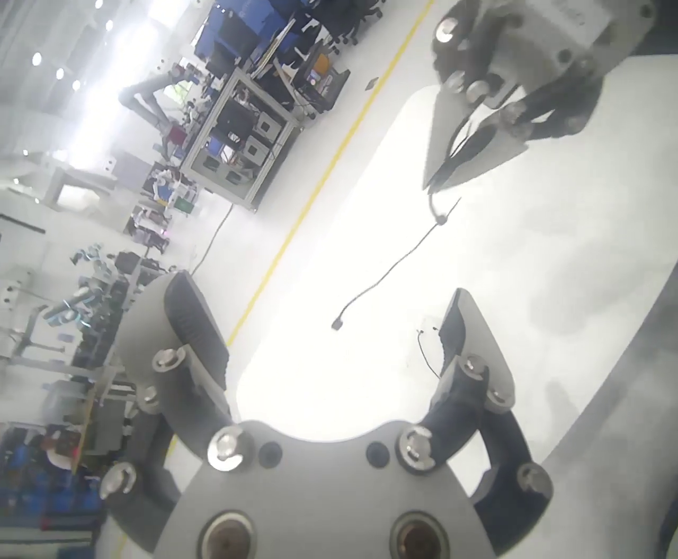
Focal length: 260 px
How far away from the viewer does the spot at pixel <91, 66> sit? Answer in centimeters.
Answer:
approximately 414 centimeters
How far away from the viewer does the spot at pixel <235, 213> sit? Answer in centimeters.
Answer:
approximately 387 centimeters
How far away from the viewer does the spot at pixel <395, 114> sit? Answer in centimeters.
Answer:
approximately 184 centimeters
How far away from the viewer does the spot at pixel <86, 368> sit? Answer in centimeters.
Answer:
approximately 328 centimeters
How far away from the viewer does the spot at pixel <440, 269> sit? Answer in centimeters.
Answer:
approximately 42 centimeters
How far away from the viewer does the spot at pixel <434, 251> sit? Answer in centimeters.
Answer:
approximately 44 centimeters
